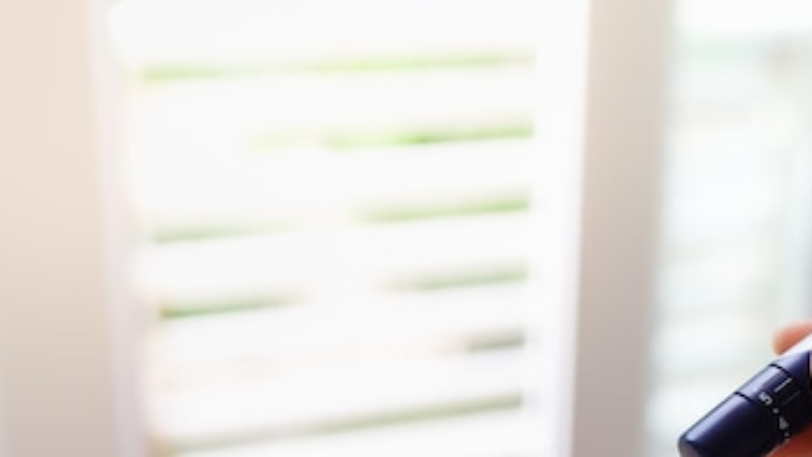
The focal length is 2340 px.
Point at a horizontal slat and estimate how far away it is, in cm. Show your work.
Pixel: (325, 28)
Edge pixels: (117, 33), (534, 19)
Apparent size = √((534 − 117)² + (33 − 19)²) = 417 px
True size ≈ 69.5 cm
Depth = focal length × true size ÷ apparent size = 2340 × 69.5 ÷ 417 = 390.0 cm
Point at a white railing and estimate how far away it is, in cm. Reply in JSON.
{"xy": [332, 242], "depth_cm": 432.0}
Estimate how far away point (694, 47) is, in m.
2.522
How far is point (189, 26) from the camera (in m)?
3.675
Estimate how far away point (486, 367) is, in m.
4.662
